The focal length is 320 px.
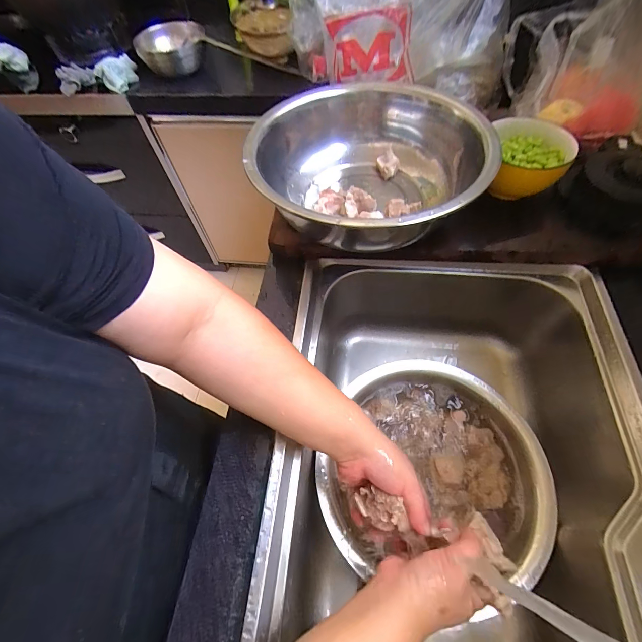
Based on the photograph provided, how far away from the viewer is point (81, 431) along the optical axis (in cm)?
18.1

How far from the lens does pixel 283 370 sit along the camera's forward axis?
29.2cm

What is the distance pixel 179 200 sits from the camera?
1.18m

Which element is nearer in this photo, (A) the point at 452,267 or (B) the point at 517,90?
(A) the point at 452,267

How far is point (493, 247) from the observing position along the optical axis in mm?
467

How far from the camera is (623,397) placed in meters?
0.39

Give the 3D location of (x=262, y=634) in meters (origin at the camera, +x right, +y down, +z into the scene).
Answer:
(-0.054, 0.293, 0.301)

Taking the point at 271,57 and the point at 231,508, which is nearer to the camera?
the point at 231,508

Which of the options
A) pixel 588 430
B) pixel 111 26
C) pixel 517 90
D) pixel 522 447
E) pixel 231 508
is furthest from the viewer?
pixel 111 26

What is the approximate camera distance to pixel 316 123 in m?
0.61

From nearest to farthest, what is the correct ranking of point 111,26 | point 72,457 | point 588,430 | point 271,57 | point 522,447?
point 72,457
point 522,447
point 588,430
point 271,57
point 111,26

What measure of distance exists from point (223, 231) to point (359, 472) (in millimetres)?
1184

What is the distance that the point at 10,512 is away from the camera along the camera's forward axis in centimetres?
14.9

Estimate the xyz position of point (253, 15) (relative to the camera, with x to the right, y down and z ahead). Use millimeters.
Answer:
(-186, -839, 887)

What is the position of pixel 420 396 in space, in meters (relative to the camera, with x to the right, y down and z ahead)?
(0.159, 0.121, 0.517)

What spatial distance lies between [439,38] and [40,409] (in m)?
0.74

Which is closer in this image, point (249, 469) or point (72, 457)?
point (72, 457)

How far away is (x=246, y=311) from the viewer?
0.978 feet

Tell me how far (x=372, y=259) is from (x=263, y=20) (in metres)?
0.81

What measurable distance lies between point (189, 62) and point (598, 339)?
3.645 ft

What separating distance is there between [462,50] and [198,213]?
3.214 feet

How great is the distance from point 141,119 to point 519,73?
3.108ft

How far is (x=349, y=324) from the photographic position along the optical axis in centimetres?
61.1
